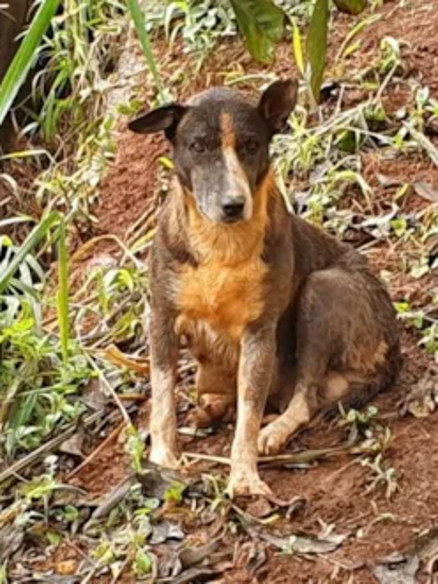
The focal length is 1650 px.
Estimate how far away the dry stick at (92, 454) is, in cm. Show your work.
Edges: (67, 477), (122, 428)
Physical span ≈ 19.3 cm
Span in pixels = √((122 - 67)² + (477 - 428)²) = 74 px
Depth = focal length · physical span / span in pixels = 1650 · 19.3 / 74 = 430.3 cm
